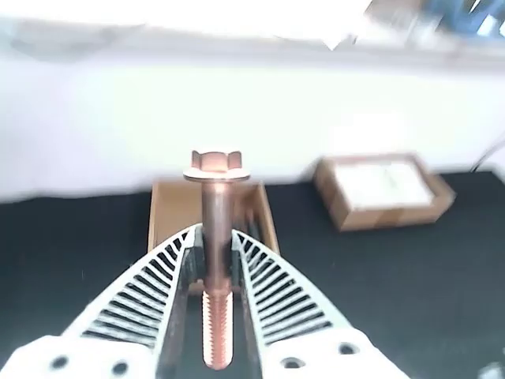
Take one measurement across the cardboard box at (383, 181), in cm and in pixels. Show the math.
Real size: about 12.9 cm
Endpoints: (382, 155), (386, 226)
Size in the image = sqrt((386 - 382)^2 + (226 - 155)^2) = 71 px
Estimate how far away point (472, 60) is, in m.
0.530
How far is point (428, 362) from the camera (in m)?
0.452
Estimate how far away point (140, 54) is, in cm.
40.0
